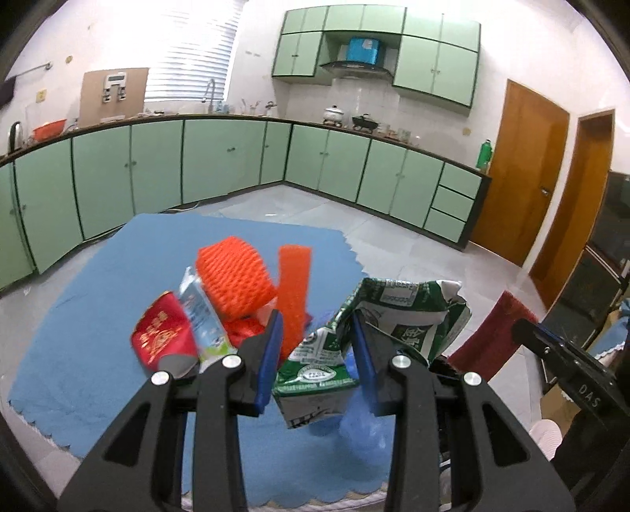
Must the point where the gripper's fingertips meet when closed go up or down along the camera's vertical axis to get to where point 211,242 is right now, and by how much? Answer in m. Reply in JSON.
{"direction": "up", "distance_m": 0.067}

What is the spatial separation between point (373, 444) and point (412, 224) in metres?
2.18

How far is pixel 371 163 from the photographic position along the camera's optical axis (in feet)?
6.93

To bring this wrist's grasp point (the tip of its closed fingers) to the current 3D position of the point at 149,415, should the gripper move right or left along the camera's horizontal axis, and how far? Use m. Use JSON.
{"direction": "left", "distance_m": 0.048}

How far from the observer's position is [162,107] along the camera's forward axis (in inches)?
55.89

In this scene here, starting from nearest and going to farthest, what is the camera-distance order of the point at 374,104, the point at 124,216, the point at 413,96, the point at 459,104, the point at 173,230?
the point at 173,230 → the point at 124,216 → the point at 459,104 → the point at 413,96 → the point at 374,104

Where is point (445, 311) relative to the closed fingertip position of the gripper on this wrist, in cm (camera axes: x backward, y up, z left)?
(-0.1, 0.2, -7.9)

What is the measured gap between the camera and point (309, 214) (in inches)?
79.80

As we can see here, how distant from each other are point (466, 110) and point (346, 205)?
1599 mm

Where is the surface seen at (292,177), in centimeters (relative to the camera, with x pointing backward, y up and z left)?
(-260.1, 91.8, 28.8)

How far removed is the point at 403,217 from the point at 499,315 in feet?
7.04

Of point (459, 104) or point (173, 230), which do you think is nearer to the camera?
point (173, 230)

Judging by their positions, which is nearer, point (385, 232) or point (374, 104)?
point (385, 232)

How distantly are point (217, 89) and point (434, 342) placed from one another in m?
2.64

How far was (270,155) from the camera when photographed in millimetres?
2280

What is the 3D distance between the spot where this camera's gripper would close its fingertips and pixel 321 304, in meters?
0.22

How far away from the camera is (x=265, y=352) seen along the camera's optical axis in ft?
0.28

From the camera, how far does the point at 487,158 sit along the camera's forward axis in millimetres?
1701

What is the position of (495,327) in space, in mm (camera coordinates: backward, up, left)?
(-163, -60, -154)

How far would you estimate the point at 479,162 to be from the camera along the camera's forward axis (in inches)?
69.08

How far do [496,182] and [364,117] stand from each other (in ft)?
5.14

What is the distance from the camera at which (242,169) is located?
2.02 meters

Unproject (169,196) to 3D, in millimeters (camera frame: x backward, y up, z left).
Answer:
(-1496, 456, 1092)

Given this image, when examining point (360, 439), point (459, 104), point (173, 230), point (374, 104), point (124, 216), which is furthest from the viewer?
point (374, 104)

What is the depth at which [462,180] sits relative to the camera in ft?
5.72

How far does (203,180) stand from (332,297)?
69.65 inches

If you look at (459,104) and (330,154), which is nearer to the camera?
(459,104)
